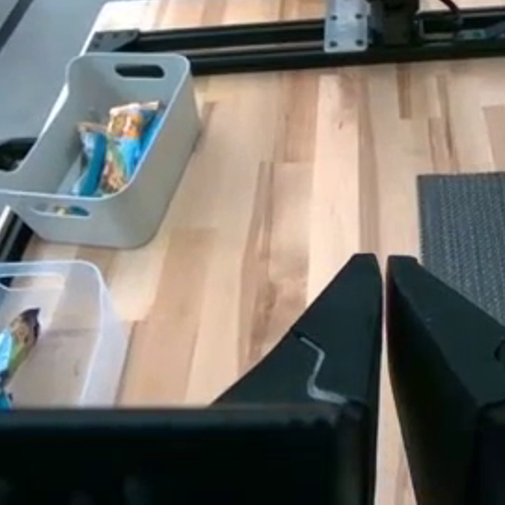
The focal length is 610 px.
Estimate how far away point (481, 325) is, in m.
0.08
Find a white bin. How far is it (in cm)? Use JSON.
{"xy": [116, 218], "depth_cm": 52.2}
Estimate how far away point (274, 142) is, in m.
0.63
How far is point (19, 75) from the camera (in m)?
2.22
